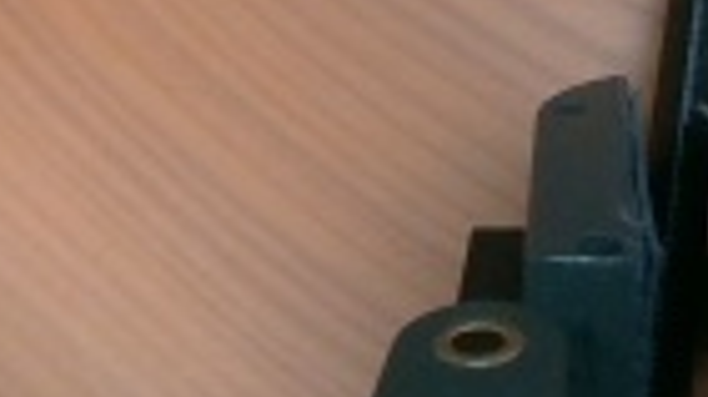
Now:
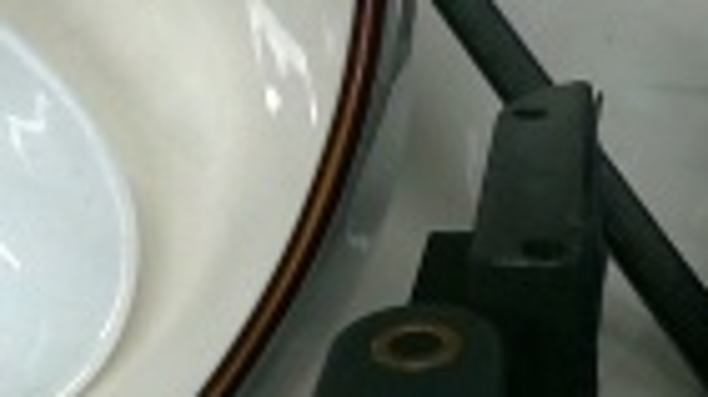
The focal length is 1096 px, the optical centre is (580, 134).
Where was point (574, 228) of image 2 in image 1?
on the gripper
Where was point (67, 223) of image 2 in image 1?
out of view
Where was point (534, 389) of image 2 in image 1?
on the gripper
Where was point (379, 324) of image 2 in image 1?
on the gripper
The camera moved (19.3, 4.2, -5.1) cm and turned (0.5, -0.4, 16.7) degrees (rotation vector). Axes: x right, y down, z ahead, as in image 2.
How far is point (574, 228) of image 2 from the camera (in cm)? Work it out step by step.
Same point in image 1: it moves with the camera, so can't triangulate
Depth by eye ≈ 8.0 cm
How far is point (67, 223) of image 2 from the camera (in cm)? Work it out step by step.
Same point in image 1: out of view, so can't triangulate
Depth by eye ≈ 12.5 cm
